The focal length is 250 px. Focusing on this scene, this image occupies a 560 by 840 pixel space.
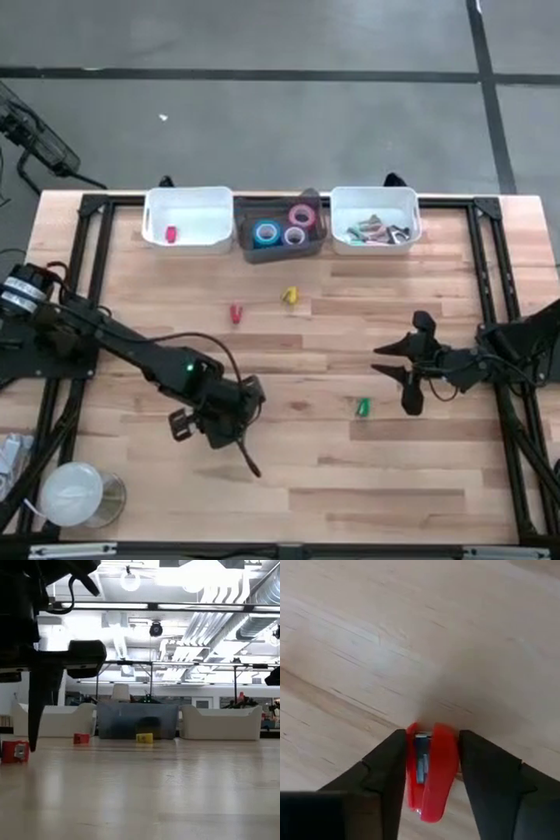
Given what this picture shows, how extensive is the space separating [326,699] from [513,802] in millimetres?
95

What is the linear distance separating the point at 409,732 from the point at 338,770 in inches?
1.72

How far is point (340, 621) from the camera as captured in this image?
11.9cm

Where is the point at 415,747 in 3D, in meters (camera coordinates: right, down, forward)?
(-0.002, 0.020, 0.105)

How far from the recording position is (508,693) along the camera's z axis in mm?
112

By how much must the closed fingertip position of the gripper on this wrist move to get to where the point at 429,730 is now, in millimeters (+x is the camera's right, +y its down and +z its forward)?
(-3, -6, 8)

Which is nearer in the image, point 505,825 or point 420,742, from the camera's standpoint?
point 505,825

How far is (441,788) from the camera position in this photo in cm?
10.1

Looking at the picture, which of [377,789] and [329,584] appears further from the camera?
[329,584]

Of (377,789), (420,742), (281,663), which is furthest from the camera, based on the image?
(281,663)

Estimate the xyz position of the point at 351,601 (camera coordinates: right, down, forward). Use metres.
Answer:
(-0.032, -0.046, 0.118)

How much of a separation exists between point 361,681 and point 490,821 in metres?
0.080

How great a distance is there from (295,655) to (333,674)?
0.022 metres

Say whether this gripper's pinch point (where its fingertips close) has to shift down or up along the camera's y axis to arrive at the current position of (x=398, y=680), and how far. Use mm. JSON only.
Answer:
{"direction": "up", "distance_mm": 29}

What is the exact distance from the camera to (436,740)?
0.331 ft

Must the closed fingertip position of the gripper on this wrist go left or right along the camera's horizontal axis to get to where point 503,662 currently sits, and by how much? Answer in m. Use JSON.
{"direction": "right", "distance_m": 0.029}

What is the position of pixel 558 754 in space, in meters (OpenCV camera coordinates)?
(0.061, 0.024, 0.111)

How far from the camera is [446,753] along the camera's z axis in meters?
0.099

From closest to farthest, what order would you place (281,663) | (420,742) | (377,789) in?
(377,789)
(420,742)
(281,663)

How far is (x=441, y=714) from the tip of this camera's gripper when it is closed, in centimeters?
1.5

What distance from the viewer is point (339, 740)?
0.123m

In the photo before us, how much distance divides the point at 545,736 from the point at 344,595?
112 millimetres

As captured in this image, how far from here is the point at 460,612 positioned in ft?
0.368

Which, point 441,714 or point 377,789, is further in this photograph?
point 441,714

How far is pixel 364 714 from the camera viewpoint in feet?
0.396

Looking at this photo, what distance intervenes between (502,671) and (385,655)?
0.054 meters

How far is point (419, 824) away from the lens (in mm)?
121
